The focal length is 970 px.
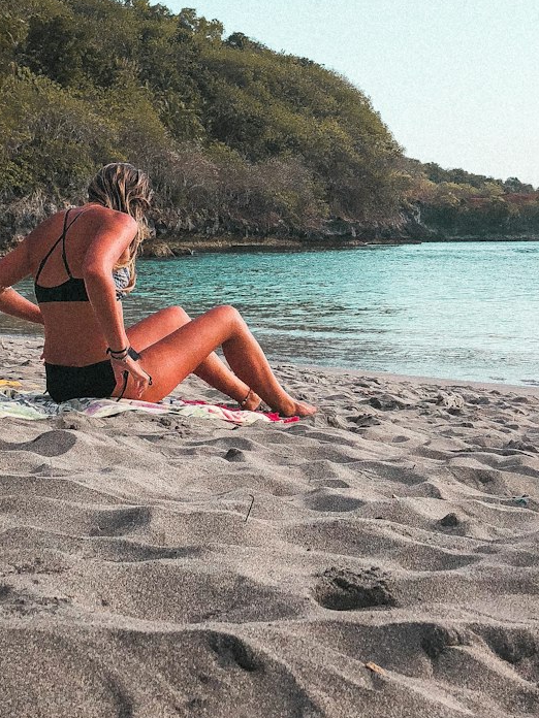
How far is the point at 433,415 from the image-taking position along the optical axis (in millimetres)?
6569

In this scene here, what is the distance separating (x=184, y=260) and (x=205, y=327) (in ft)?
124

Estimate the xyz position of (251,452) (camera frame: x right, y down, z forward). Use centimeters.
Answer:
(-7, 39, 421)

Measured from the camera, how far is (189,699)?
6.14ft

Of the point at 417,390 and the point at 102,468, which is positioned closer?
the point at 102,468

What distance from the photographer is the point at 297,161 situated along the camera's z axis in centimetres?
7043

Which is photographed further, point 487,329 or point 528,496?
point 487,329

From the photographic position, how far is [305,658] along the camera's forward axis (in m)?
2.03

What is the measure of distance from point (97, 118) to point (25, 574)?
5170 centimetres

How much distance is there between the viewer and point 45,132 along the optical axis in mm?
48160

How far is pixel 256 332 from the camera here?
1413 cm

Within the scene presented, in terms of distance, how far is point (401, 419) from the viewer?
20.4 ft

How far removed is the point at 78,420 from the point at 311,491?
1.50 m

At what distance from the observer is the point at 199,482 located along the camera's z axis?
3595mm

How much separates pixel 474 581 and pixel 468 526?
64 cm

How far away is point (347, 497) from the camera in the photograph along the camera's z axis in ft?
11.2

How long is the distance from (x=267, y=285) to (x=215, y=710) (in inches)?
933

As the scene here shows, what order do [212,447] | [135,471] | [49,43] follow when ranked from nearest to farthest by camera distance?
1. [135,471]
2. [212,447]
3. [49,43]

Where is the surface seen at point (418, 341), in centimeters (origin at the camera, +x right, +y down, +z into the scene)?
(205, -25, 1340)

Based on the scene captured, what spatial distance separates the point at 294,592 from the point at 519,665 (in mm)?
536

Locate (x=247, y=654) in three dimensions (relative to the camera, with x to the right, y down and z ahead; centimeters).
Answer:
(-4, 57, 200)

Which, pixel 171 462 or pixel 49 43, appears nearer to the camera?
pixel 171 462

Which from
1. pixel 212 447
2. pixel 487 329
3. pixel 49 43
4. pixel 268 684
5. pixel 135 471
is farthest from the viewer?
pixel 49 43
